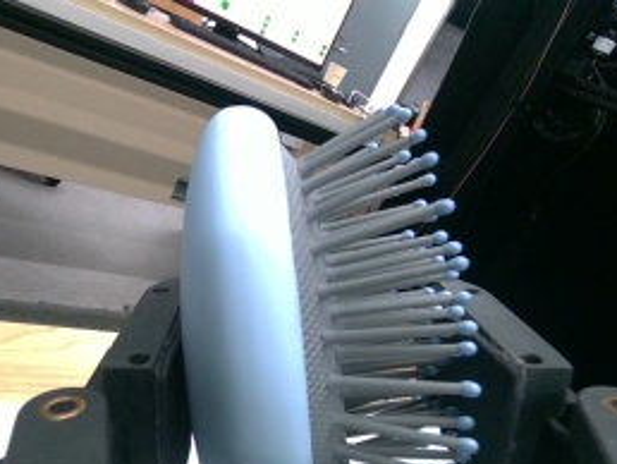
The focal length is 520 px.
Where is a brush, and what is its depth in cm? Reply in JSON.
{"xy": [285, 443], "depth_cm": 7.2}
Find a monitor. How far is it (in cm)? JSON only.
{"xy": [295, 27], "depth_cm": 157.7}
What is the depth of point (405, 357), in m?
0.087
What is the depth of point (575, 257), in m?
1.259
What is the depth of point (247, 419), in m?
0.072
